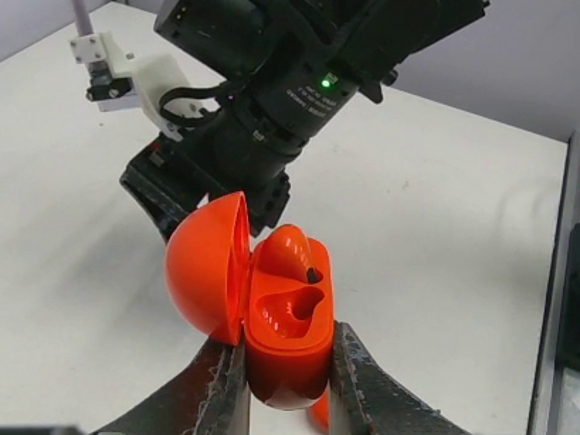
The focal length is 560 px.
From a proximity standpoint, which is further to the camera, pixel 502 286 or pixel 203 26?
pixel 502 286

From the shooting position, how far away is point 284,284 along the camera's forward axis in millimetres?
136

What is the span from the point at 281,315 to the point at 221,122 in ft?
0.831

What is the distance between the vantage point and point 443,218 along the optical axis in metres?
0.590

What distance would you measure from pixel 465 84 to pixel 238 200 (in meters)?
0.720

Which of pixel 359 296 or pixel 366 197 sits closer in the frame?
pixel 359 296

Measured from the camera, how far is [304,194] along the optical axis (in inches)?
23.42

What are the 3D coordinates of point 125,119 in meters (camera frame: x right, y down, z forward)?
(-0.192, -0.113, 0.660)

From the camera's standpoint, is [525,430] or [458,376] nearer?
[525,430]

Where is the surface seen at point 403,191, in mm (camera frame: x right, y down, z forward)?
(125, -27, 618)

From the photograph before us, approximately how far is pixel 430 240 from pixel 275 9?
1.077ft

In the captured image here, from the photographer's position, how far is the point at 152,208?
369 millimetres

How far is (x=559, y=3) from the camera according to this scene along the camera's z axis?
0.686 meters

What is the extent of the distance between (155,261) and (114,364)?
0.112m

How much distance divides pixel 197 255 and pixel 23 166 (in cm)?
53.0

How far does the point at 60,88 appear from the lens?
695mm

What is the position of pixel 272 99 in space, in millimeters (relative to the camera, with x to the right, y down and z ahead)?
(-10, -69, 338)

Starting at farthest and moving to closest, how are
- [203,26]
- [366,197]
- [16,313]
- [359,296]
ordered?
[366,197], [359,296], [16,313], [203,26]

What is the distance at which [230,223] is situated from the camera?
0.418 ft

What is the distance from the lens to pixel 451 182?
2.101 ft

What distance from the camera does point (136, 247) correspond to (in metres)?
0.513

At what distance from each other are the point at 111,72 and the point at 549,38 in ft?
1.887

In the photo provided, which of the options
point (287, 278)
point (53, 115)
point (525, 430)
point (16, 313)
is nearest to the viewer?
point (287, 278)
